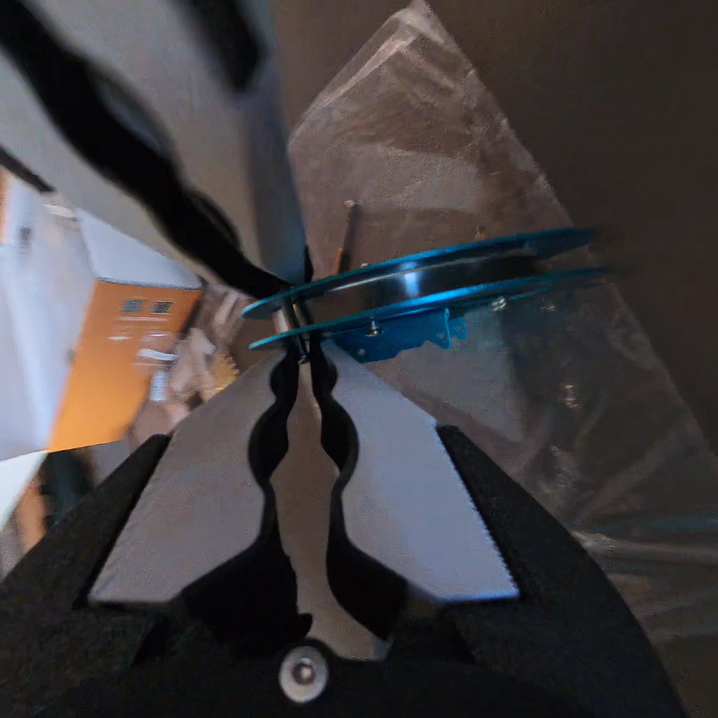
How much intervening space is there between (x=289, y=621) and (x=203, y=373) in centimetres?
20.8

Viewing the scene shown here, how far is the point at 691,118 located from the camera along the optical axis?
0.167 metres

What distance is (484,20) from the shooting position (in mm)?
213

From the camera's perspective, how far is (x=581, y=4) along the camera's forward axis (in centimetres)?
18.8

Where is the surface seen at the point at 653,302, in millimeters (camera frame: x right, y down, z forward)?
(102, -18, 173)

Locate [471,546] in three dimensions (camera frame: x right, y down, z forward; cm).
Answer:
(1.7, 3.0, 7.1)

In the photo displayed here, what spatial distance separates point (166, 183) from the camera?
112mm

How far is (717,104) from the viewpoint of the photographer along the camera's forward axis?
0.535 feet

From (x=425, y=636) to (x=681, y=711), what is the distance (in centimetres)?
2.9

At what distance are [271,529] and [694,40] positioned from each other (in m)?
0.204

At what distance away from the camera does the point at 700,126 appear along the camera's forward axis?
165 millimetres

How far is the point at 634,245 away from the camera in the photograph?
0.580 ft

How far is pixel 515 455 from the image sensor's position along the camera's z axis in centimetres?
20.5

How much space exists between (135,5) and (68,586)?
3.58 inches

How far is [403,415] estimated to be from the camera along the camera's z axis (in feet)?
0.328

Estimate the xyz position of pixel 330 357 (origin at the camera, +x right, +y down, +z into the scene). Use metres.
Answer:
(-0.009, 0.000, 0.120)

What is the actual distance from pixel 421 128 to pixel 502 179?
2.15 inches
